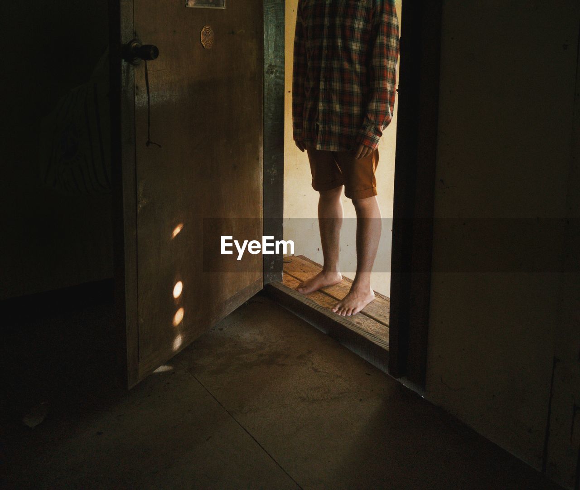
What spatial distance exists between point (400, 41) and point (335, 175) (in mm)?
898

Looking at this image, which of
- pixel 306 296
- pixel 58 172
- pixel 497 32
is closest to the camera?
pixel 497 32

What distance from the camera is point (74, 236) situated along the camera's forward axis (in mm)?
2562

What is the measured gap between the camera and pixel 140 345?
175cm

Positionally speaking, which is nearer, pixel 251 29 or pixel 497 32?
pixel 497 32

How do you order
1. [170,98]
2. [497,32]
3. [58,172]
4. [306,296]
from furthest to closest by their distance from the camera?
[306,296], [58,172], [170,98], [497,32]

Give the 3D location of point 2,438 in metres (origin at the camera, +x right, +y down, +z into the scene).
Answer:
(-0.86, 0.58, 1.58)

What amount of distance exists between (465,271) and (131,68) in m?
1.14

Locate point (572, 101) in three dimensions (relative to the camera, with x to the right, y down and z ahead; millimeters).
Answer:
(665, -338, 1235)

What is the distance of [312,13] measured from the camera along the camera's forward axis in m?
2.20

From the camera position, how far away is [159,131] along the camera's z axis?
1.68 m

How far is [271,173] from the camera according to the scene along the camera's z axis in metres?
2.49

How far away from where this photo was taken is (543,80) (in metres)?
1.29

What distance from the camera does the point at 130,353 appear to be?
1.71 m

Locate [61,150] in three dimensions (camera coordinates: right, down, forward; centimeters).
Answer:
(-89, -37, 205)

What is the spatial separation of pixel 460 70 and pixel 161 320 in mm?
1254

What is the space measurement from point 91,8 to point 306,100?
1109mm

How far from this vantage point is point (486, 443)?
5.10 feet

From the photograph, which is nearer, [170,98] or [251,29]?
[170,98]

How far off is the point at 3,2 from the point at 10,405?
5.33 ft

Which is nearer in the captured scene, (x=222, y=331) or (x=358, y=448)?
(x=358, y=448)

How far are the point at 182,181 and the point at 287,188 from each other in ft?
4.37

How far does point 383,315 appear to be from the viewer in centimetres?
229
